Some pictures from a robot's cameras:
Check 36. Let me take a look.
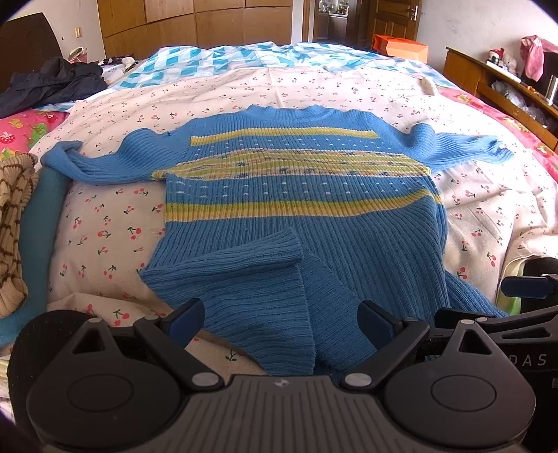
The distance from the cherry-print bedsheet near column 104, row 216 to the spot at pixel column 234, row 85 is 15.9 inches.
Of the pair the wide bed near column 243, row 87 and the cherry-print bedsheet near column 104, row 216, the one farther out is the wide bed.
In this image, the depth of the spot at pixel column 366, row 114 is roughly 15.9 inches.
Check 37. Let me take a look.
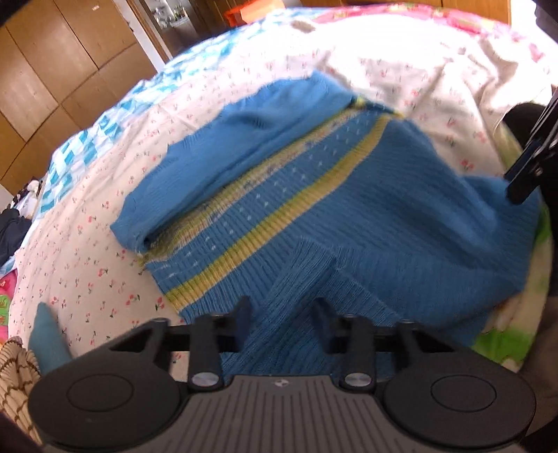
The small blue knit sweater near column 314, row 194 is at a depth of 9.3 inches.
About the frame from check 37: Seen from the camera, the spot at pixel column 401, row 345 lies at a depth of 3.1 inches.
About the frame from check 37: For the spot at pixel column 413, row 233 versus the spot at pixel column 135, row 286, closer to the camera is the spot at pixel column 413, row 233.
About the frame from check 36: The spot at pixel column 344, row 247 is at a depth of 8.9 inches.
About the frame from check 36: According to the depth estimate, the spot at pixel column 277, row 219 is 9.7 inches from the camera.
